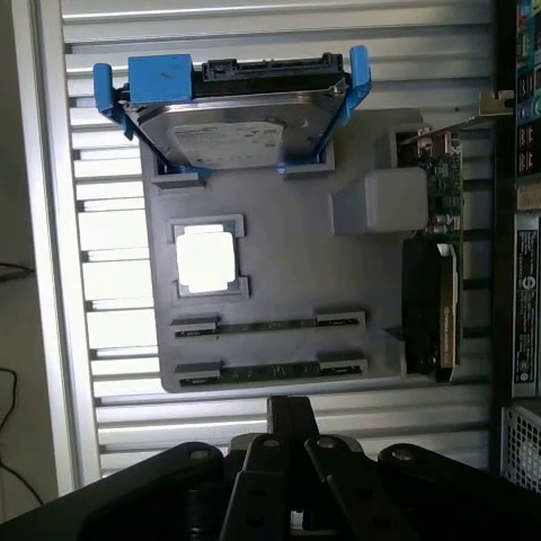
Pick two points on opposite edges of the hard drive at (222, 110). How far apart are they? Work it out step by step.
Actual size ≈ 11.5 cm
Opposite edges: (107, 116), (357, 105)
Apparent size = √((357 − 107)² + (116 − 105)²) = 250 px
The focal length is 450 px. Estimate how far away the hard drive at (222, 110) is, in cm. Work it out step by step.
Distance from the camera = focal length × actual size ÷ apparent size = 450 × 11.5 ÷ 250 = 20.7 cm
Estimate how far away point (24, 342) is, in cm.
121.4
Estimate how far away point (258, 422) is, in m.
0.362
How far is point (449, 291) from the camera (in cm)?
27.4
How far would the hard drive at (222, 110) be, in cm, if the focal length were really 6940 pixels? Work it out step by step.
Distance from the camera = focal length × actual size ÷ apparent size = 6940 × 11.5 ÷ 250 = 319.2 cm
